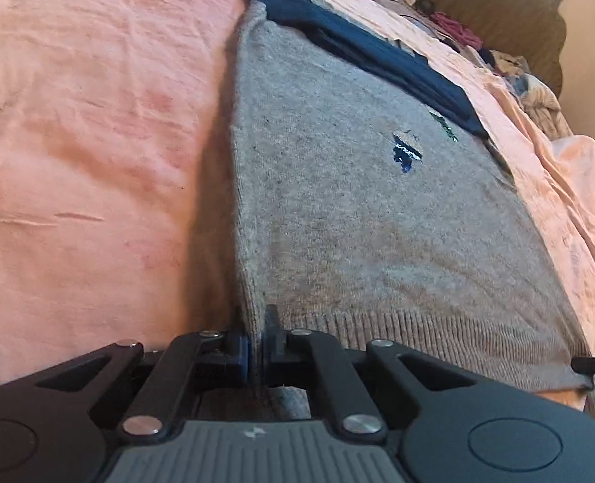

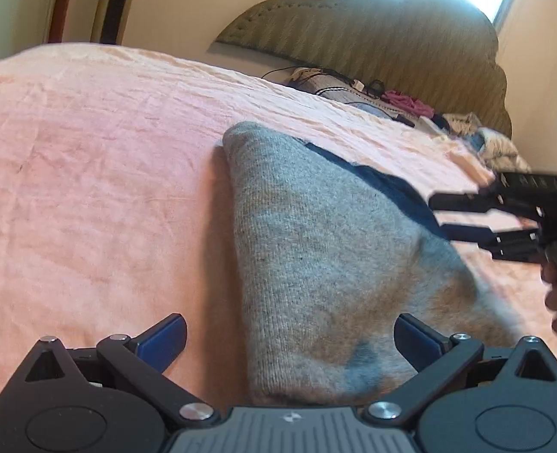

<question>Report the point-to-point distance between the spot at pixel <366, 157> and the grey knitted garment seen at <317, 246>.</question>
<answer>Best guess: 325 millimeters.</answer>
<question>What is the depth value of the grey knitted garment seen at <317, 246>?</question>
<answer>The camera is 175 millimeters from the grey knitted garment seen at <317, 246>.</answer>
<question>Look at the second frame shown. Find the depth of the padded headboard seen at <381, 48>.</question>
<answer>Approximately 1381 millimeters.</answer>
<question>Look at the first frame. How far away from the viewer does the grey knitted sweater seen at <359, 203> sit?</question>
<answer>Around 243 millimeters.</answer>
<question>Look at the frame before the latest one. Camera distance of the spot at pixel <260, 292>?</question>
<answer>Somewhere near 158 millimeters.</answer>
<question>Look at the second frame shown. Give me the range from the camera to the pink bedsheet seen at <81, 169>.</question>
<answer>I'd say 218 millimeters.</answer>
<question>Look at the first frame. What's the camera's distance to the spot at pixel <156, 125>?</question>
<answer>The spot at pixel <156, 125> sits about 192 millimeters away.</answer>
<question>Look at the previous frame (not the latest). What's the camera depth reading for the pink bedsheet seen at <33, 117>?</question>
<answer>I'd estimate 151 millimeters.</answer>
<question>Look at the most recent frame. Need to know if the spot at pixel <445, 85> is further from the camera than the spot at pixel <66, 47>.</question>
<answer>Yep</answer>
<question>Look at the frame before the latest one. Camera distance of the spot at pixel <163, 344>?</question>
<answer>About 136 millimeters.</answer>
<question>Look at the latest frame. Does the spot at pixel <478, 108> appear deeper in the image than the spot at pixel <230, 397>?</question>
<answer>Yep</answer>
